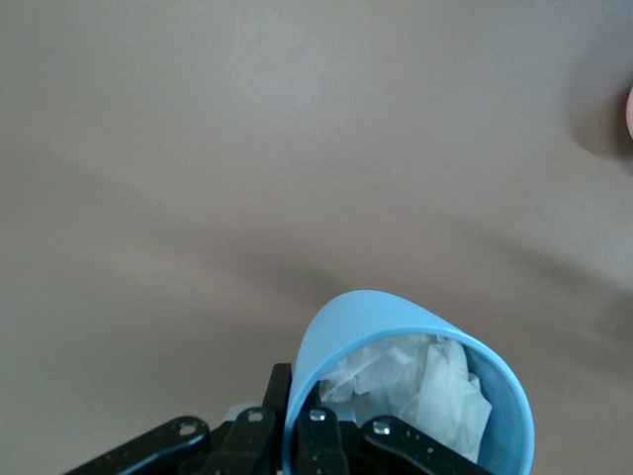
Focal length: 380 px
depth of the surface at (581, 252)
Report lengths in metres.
0.436

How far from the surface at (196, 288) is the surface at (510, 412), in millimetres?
351

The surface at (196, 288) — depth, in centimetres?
41.7

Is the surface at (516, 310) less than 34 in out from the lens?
Yep.

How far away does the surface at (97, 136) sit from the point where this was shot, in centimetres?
37.7

